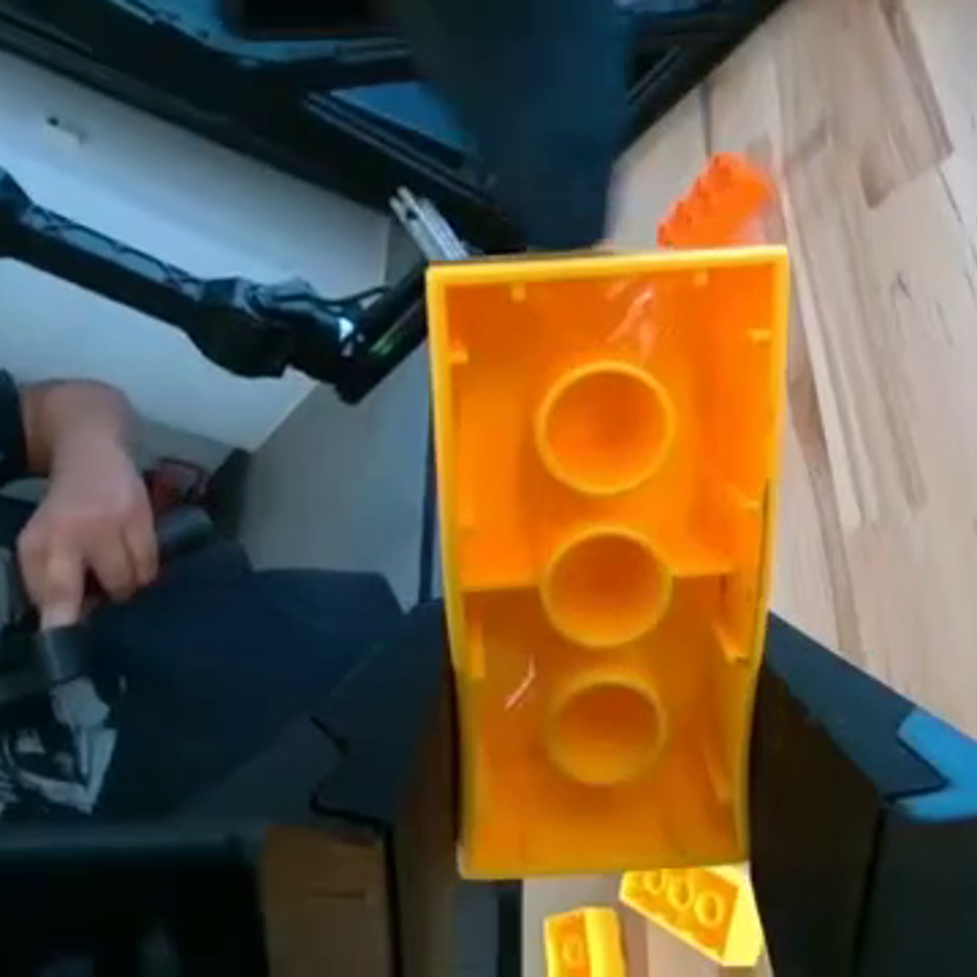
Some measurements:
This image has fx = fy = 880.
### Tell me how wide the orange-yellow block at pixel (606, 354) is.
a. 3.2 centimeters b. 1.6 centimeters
a

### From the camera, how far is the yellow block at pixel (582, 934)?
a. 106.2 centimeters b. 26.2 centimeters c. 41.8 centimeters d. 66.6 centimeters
c

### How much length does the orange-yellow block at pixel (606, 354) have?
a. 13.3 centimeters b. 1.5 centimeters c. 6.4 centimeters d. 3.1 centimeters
c

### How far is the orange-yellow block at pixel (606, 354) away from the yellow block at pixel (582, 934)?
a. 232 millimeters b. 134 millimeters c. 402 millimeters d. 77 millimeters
c

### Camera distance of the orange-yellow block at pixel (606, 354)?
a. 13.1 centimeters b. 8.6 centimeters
b

